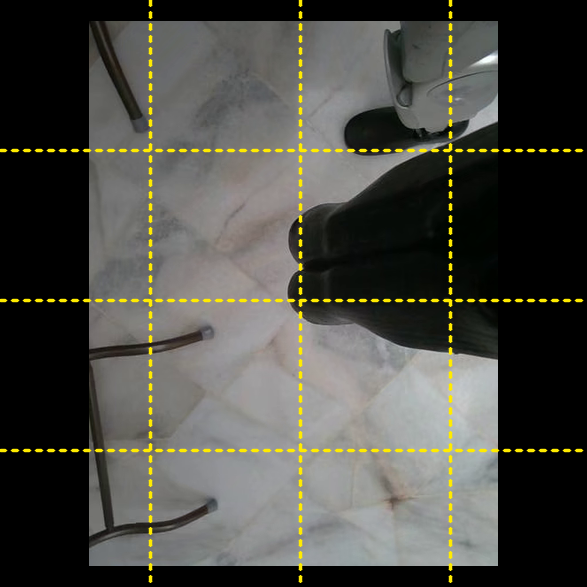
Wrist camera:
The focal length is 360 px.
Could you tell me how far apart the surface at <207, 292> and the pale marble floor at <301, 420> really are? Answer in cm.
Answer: 33 cm
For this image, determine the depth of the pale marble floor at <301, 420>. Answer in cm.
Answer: 77 cm
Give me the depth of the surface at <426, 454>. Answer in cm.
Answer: 77 cm
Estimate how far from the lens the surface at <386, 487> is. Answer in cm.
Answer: 81 cm
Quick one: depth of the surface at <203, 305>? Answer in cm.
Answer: 71 cm
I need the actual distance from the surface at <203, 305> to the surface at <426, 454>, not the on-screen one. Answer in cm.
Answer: 56 cm
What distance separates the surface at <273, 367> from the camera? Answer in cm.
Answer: 74 cm
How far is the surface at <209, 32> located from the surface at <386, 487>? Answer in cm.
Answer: 95 cm
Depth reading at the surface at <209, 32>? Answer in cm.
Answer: 59 cm
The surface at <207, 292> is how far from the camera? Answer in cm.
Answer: 70 cm
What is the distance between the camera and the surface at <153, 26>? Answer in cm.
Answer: 59 cm
